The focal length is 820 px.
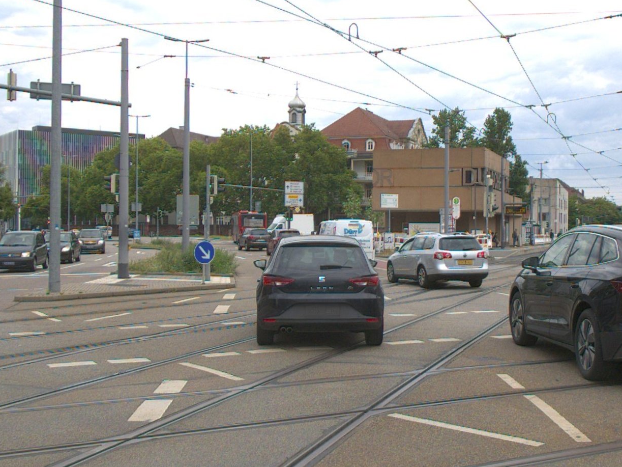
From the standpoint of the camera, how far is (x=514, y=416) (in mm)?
6790

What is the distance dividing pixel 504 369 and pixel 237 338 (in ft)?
13.7

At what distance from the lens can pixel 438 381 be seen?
27.6 ft

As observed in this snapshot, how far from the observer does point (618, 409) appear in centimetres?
700

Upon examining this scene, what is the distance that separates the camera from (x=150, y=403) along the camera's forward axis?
7312mm

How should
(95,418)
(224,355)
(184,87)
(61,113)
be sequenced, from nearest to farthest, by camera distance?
(95,418) → (224,355) → (61,113) → (184,87)

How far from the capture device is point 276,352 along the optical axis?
34.0 feet

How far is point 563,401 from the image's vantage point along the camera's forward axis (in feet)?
24.1

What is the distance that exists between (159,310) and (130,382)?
7.38 meters

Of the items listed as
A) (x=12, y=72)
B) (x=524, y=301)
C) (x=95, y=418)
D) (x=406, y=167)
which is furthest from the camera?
(x=406, y=167)

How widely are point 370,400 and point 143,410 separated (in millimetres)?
1992

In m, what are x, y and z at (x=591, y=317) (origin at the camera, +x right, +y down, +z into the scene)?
(2.99, 0.85, 8.62)

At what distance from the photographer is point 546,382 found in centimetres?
835

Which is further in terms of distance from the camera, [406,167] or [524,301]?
[406,167]

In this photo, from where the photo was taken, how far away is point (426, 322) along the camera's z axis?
45.1 ft

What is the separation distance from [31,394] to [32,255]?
25.2m

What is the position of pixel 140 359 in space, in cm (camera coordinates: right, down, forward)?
(-200, 141, 978)

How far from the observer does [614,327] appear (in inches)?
320

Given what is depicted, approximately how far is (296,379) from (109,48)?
65.9 ft

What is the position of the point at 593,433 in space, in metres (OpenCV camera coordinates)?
(2.15, 1.45, 6.17)

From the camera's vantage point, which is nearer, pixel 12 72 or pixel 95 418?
pixel 95 418

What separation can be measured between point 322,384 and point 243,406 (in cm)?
118

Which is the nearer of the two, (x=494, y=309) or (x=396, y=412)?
(x=396, y=412)
